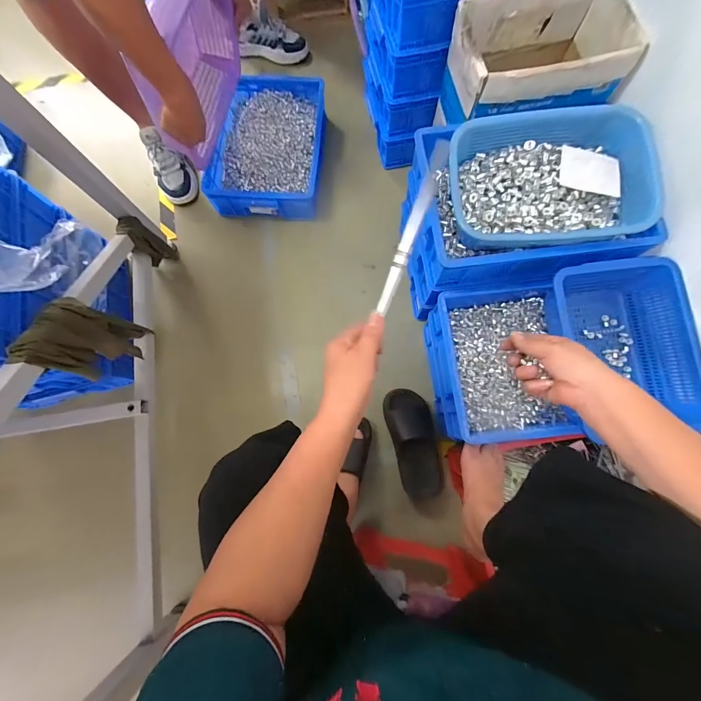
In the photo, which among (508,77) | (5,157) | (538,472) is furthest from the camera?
(5,157)

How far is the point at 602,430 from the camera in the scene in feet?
1.16

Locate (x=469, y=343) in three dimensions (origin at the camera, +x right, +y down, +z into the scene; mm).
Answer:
(248, -14, 663)

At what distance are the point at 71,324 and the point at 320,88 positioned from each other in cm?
91.6

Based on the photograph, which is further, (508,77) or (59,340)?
(508,77)

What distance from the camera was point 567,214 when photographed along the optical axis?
1.934ft

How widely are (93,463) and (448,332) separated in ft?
4.01

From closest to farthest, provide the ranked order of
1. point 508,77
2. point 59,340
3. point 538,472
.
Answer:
point 538,472 → point 59,340 → point 508,77

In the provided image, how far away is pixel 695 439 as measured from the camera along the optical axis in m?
0.30

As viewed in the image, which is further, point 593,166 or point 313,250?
point 313,250

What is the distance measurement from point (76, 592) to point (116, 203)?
3.879 feet

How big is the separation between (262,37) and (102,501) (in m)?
1.65

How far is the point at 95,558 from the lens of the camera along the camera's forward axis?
104.6cm

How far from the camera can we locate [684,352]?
1.880 ft

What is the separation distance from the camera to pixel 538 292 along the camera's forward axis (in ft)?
2.26

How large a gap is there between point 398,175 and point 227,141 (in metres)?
0.52

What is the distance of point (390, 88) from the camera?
777 millimetres

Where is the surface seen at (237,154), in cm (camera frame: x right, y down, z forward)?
(-32.5, -56.7, 91.9)

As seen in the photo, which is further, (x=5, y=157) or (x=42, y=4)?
(x=5, y=157)

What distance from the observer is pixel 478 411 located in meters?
0.65

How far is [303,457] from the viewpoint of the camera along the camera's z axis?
12.06 inches

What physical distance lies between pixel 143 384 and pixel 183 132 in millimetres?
552

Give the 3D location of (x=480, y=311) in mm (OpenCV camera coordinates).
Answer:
(288, -87, 706)
